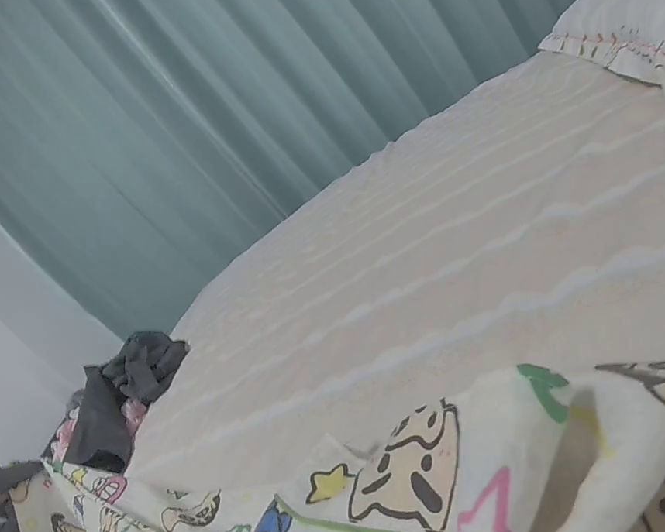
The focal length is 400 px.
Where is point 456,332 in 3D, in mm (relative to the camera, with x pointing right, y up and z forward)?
(65, -34, 204)

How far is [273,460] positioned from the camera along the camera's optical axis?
24.4 centimetres

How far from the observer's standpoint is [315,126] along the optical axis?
1.630 metres

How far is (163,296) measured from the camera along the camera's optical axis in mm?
2387

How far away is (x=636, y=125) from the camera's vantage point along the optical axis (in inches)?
10.08

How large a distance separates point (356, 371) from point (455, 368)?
0.084m

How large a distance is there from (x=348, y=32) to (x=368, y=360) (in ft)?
4.794

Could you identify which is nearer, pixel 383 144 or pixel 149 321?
pixel 383 144

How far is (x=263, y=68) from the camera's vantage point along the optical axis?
61.72 inches

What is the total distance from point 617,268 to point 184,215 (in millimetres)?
2073

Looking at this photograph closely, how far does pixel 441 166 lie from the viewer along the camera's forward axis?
53.3 centimetres

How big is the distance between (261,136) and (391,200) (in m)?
1.281

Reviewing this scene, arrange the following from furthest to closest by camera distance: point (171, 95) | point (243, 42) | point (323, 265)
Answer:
point (171, 95)
point (243, 42)
point (323, 265)

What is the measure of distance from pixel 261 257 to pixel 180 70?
1.045 meters

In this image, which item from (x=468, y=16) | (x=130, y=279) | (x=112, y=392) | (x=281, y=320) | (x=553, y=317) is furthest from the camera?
(x=130, y=279)

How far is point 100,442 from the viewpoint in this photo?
2.095ft

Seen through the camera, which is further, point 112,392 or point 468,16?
point 468,16

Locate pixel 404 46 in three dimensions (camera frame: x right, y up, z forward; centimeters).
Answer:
(20.6, 77.4, 138.4)

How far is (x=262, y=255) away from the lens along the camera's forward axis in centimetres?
114.4

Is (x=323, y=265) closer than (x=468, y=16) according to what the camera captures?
Yes

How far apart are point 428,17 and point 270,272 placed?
1.076 m

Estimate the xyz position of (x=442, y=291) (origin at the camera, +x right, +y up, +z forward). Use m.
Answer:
(0.069, -0.015, 0.251)

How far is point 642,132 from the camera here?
24.1 cm
